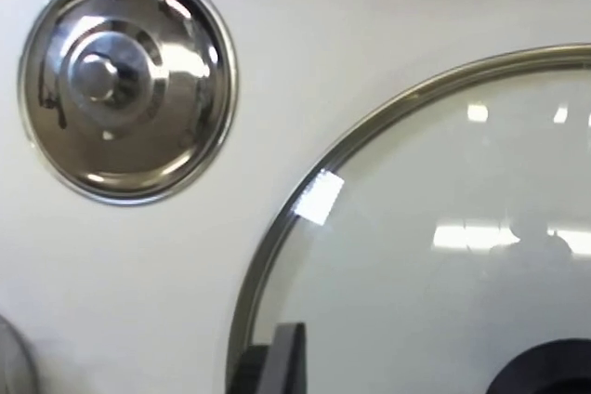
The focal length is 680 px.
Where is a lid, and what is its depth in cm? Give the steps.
Position in the image: (126, 87)
Opposite edges: (37, 144), (220, 22)
Apparent size = √((220 - 37)² + (144 - 22)²) = 220 px
Actual size ≈ 9.2 cm
Distance from the camera = focal length · actual size / apparent size = 680 · 9.2 / 220 = 28.4 cm
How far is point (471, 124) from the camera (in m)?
0.25
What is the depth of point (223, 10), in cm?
26.3
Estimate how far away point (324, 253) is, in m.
0.26
